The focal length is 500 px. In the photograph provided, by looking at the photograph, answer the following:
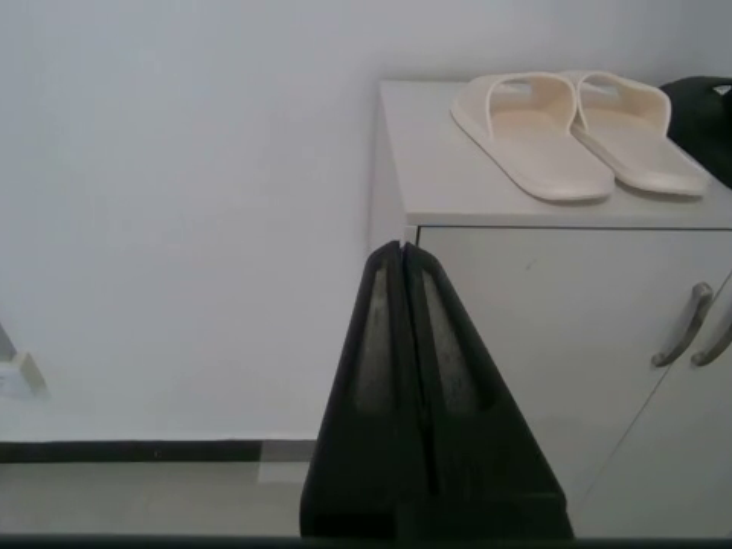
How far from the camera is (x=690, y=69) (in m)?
0.568

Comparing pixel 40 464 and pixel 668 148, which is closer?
pixel 668 148

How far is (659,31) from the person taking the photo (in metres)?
0.540

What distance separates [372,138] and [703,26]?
374 millimetres

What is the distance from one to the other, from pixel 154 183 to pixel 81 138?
0.088 metres

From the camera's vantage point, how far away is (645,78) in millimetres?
567

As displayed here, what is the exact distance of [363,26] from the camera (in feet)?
1.676

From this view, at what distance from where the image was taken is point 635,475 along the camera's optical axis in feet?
1.831

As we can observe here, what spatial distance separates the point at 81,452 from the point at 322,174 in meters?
0.693

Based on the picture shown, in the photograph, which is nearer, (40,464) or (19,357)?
(19,357)

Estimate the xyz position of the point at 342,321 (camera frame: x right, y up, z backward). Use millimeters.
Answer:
(-35, -66, -720)

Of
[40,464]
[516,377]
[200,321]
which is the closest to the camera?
[516,377]

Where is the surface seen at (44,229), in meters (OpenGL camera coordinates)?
(-0.399, 0.056, -0.617)

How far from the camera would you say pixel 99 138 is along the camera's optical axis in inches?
21.80

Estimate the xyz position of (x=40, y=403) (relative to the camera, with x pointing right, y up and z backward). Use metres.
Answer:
(-0.534, -0.211, -0.810)

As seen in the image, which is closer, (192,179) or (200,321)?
(192,179)

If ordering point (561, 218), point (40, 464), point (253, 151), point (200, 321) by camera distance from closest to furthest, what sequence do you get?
point (561, 218) < point (253, 151) < point (200, 321) < point (40, 464)

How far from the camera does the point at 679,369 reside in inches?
17.34

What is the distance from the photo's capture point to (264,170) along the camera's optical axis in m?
0.590

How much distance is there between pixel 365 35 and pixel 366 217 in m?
0.209

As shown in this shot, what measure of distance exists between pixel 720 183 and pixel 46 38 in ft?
2.026

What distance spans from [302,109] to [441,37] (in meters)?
0.164

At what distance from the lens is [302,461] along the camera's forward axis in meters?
0.904
